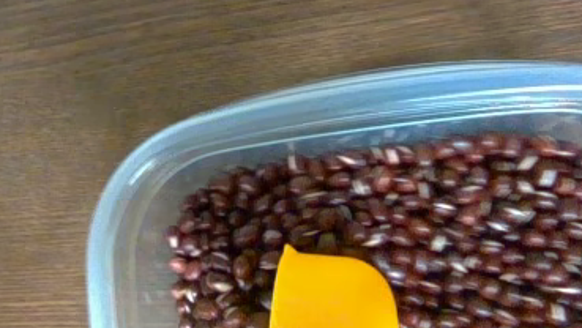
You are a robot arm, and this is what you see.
what is distance of the spot at (149,7) to the camera
Report lengths in m.
Answer:
0.217
Tell me the distance from the viewpoint to the spot at (428,229). Report lengths in m.
Answer:
0.152
What's the distance to the spot at (128,119) from the camera position in m?
Answer:
0.216
I'm checking: the spot at (212,24) further than 0.1 m from the camera?
Answer:
Yes.
Find which of the spot at (215,196) and the spot at (54,303) lies farther from the camera.
Answer:
spot at (54,303)
How far away from the viewer does the spot at (259,298) sit in m?
Answer:
0.155
